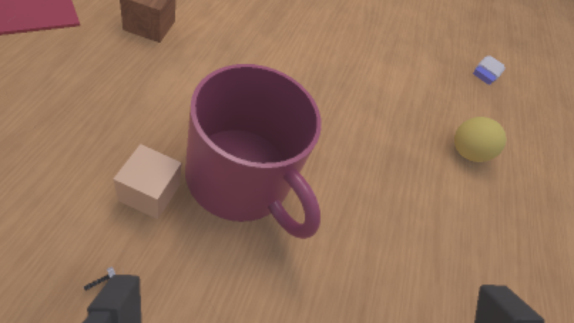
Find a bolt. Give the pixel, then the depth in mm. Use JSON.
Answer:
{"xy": [100, 279], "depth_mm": 227}

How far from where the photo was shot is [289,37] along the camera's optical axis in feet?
1.347

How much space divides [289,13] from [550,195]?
0.330 metres

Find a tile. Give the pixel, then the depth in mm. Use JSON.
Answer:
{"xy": [9, 0], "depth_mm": 330}

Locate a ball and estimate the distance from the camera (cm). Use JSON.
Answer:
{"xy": [480, 140], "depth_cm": 34.6}

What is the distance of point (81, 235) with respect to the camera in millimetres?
243

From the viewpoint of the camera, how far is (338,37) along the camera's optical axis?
43.3cm

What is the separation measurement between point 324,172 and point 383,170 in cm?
5.9

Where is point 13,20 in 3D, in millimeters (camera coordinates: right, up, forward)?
(-245, 126, 319)

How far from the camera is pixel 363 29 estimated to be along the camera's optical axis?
455 mm

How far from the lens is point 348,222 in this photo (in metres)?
0.303

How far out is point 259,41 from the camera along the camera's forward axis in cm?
39.4

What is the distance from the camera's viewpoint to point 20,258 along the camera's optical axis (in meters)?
0.227

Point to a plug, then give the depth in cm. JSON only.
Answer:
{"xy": [489, 70], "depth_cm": 45.2}

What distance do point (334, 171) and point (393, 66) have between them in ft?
0.577

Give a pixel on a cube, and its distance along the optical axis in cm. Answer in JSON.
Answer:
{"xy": [148, 9], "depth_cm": 32.6}

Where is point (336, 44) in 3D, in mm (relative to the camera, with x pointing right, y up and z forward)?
(57, 133, 425)

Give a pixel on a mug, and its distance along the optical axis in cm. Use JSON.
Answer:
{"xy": [252, 131], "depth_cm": 31.9}

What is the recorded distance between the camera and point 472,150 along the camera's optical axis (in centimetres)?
35.2
